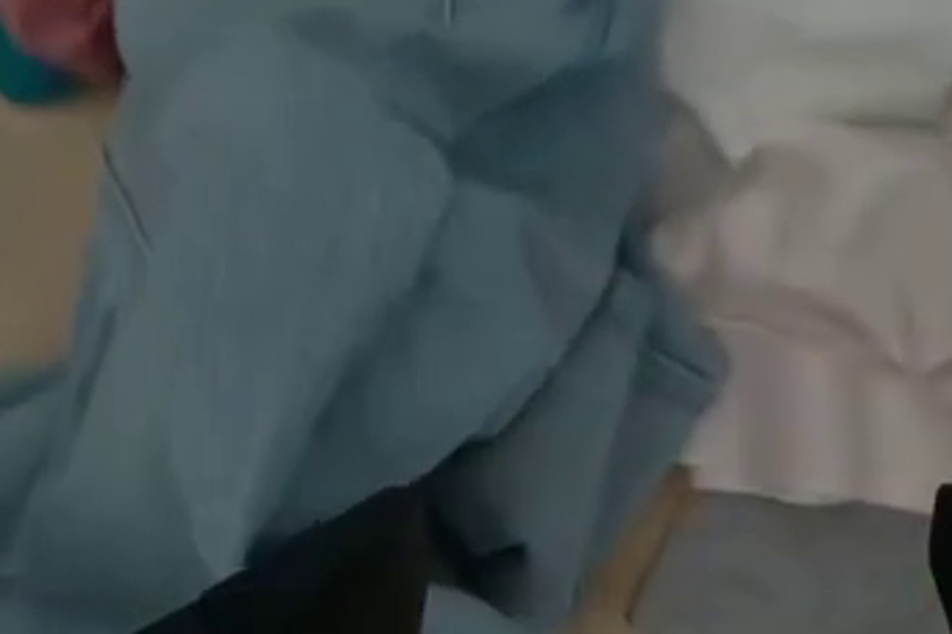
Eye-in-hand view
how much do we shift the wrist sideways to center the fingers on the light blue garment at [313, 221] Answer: 8 cm to the left to line up with the light blue garment at [313, 221].
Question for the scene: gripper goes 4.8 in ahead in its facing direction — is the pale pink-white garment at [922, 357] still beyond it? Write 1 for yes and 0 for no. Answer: 1
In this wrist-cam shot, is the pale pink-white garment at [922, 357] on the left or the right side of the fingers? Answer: Going by the photo, right.
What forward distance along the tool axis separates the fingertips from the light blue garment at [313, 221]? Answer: Approx. 14 cm.
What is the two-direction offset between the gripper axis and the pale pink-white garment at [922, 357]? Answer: Aligning the claw with the pale pink-white garment at [922, 357] in the tool frame takes 10 cm to the right and 5 cm down.
